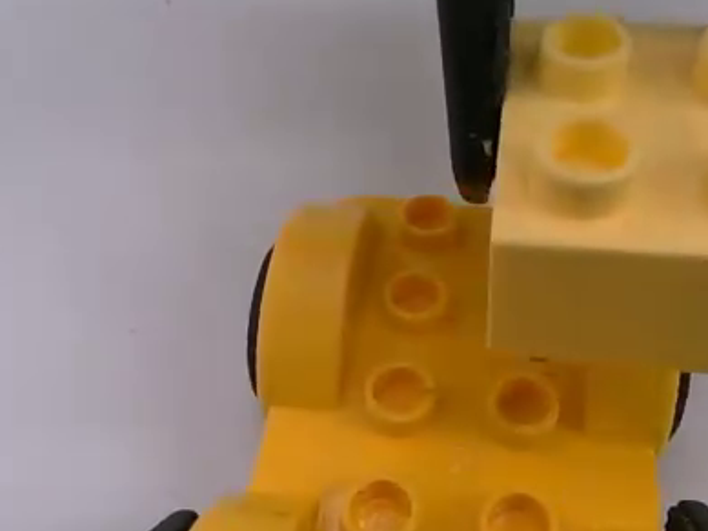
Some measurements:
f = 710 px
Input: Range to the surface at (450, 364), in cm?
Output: 9.4 cm
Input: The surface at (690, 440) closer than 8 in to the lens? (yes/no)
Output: yes
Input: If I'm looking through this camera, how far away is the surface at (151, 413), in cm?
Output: 12.0 cm
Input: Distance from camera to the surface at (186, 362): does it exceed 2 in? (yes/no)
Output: yes
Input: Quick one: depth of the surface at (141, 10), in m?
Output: 0.203 m
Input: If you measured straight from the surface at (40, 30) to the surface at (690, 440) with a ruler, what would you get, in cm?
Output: 18.7 cm
